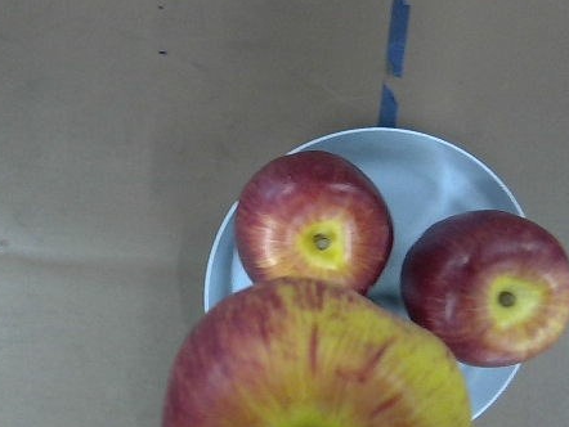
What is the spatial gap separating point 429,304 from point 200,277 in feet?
0.43

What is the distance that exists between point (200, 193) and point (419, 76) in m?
0.14

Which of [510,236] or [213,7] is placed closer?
[510,236]

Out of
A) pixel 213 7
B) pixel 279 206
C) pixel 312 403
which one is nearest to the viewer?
pixel 312 403

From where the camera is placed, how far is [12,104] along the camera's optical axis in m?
0.33

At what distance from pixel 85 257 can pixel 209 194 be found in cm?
8.0

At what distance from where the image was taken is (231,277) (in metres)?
0.33

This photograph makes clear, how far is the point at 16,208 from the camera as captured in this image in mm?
331

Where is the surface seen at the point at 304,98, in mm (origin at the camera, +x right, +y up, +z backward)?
(11, 64, -335)

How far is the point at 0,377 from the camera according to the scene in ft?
1.11

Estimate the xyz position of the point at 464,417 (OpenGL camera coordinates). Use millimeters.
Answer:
(35, -40, -118)

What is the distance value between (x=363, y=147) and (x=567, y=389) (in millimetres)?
192

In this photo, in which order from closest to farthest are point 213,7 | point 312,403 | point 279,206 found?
point 312,403, point 279,206, point 213,7

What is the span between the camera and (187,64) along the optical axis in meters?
0.33

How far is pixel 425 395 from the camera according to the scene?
0.373 feet

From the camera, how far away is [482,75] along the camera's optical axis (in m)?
0.34

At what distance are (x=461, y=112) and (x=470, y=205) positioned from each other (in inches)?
2.05

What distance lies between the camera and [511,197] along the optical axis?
1.043 feet

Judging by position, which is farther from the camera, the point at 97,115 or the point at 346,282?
the point at 97,115

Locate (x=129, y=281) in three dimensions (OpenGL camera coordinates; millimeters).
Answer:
(-89, -39, -339)

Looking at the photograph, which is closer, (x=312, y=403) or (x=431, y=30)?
(x=312, y=403)

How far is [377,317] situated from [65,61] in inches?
10.56

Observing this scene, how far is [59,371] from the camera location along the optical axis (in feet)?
1.12
